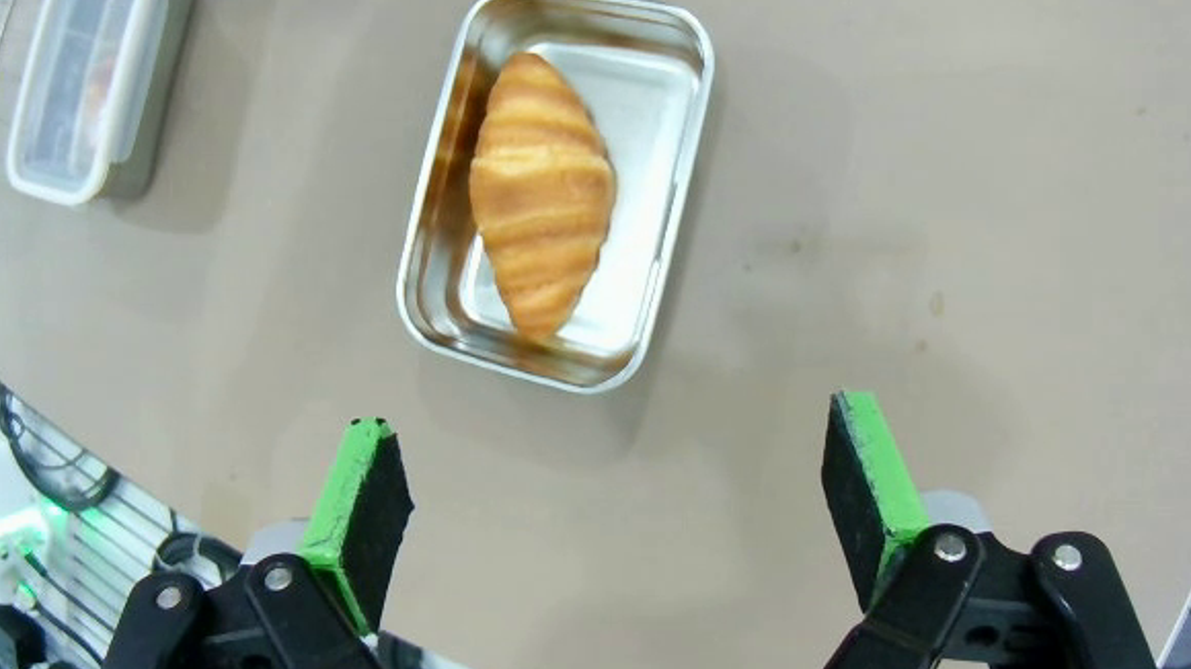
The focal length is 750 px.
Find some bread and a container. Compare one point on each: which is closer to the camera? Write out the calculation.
Bread: at (543, 185), depth ≈ 35.2 cm
Container: at (113, 15), depth ≈ 48.8 cm
Comparison: 35.2 < 48.8
Closer to the camera: bread
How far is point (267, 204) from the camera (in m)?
0.441
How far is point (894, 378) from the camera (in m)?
0.354
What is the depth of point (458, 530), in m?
0.403
